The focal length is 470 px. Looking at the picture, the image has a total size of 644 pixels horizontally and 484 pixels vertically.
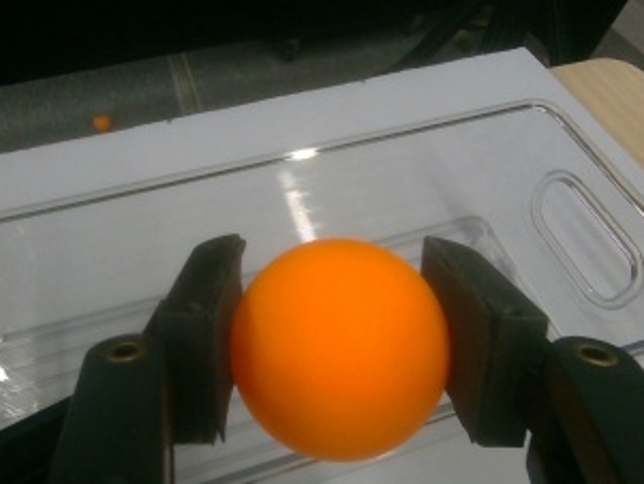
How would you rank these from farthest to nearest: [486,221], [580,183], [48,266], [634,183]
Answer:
[634,183] > [486,221] > [48,266] > [580,183]

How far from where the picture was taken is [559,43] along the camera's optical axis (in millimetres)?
1189

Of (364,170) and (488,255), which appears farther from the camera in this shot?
(364,170)

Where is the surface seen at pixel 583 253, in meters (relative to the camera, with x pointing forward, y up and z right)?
(0.239, -0.006, 0.128)

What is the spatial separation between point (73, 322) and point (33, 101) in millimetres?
1249

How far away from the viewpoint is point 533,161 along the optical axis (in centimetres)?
20.7

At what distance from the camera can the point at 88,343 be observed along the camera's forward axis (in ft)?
0.630

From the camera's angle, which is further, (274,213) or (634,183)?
(634,183)

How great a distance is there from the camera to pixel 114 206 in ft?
0.760

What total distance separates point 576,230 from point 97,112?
1225 millimetres

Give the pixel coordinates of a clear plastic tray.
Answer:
(585, 240)

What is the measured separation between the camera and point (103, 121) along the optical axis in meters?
1.159

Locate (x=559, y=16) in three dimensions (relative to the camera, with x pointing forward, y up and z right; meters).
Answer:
(1.153, 0.543, 0.568)

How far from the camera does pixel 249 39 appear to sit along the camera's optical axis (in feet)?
4.148

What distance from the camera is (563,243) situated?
24.1cm

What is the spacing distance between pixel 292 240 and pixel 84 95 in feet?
4.004

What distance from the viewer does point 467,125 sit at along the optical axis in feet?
0.597

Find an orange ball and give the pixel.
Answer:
[339, 345]

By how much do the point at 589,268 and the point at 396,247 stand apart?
0.093 m
